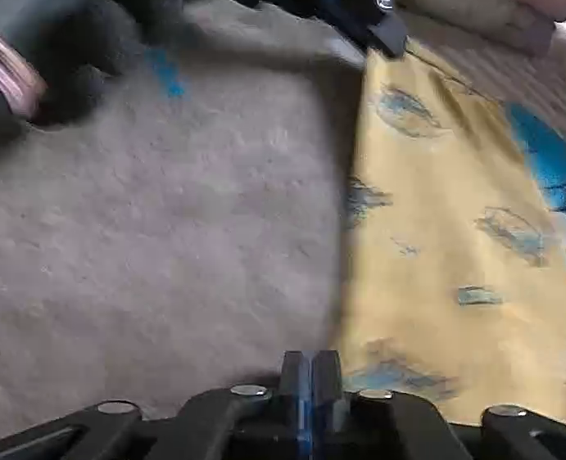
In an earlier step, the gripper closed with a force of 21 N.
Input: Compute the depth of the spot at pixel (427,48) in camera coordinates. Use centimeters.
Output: 35
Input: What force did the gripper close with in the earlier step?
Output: 21 N
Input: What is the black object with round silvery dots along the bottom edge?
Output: A robot gripper
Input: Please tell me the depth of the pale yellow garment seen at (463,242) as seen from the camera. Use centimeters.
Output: 22
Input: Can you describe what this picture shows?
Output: A yellow cloth with bluish printed shapes lies on a grey-brown surface, with black gripper parts at the top and bottom of the view.
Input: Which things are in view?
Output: Yellow printed cloth, grey-brown surface, black gripper parts, blue item at the right edge, dark item at the top left
